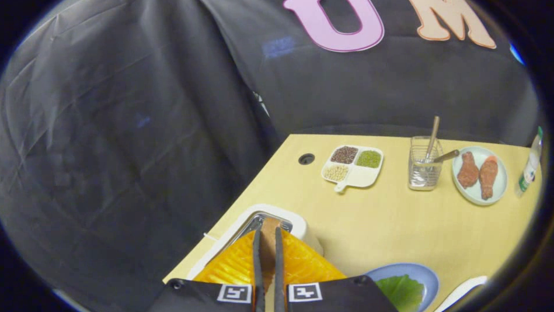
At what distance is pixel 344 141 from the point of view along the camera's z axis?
622mm

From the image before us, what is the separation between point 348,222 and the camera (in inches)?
14.98

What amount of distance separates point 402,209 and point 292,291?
1.325 ft

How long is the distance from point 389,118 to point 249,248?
2.216ft

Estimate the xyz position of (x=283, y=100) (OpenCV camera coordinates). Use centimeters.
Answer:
(2.7, -25.7, 74.0)

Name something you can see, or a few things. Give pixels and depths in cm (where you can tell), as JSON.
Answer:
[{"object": "brown bread slice", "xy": [269, 242], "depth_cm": 12.5}, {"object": "leafy greens", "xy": [403, 292]}, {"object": "blue plate", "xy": [420, 274]}, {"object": "pale plate", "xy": [480, 176]}, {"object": "white tray", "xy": [459, 294]}, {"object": "clear glass", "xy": [425, 166]}]

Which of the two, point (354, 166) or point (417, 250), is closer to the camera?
point (417, 250)

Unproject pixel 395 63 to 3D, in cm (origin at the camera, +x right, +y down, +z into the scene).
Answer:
(36.4, -32.2, 43.5)

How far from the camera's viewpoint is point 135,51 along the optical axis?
426mm

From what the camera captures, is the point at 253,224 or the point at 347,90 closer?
the point at 253,224

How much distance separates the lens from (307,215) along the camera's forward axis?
1.435 ft

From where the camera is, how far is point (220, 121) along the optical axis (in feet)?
2.335

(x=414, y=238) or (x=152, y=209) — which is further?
(x=152, y=209)

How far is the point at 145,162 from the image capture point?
0.521 m

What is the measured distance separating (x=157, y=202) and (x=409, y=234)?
739mm

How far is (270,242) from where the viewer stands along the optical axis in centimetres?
12.5

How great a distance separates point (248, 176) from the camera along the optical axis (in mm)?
836

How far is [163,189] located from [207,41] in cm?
66.1
